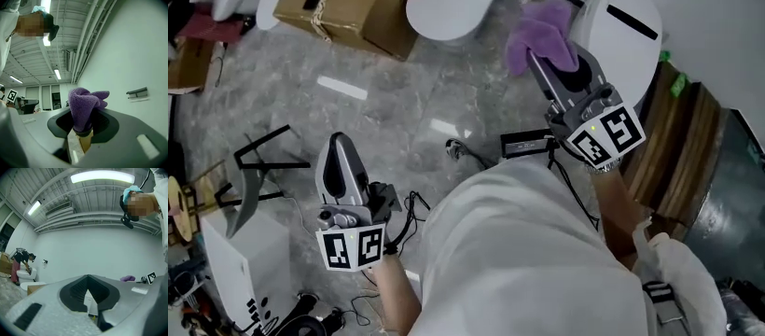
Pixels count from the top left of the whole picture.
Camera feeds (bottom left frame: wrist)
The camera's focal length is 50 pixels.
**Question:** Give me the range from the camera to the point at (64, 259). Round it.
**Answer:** About 1.41 metres from the camera.

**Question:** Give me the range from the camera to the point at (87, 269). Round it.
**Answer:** About 1.14 metres from the camera.

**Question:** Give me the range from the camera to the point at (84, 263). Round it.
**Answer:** About 1.20 metres from the camera.

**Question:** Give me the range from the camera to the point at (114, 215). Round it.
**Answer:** About 1.06 metres from the camera.

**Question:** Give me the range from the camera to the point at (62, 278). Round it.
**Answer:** About 1.21 metres from the camera.

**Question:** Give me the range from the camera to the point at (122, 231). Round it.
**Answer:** About 1.22 metres from the camera.

